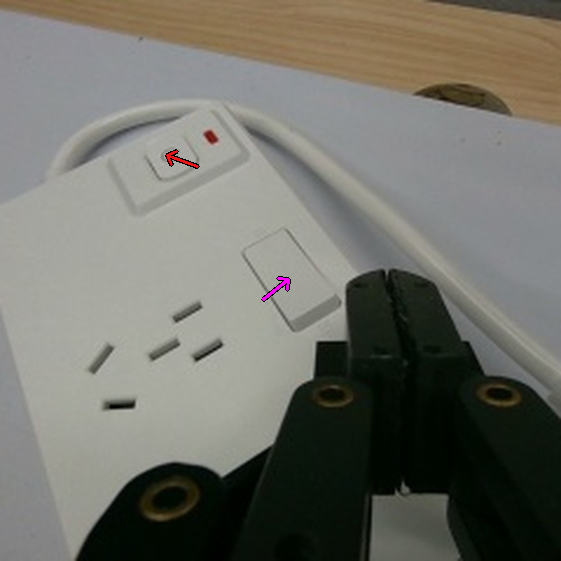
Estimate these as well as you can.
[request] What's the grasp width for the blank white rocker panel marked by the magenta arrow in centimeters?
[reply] Looks like 1.3 cm.
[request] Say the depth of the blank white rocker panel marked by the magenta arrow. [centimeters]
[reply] I'd estimate 12.9 cm.
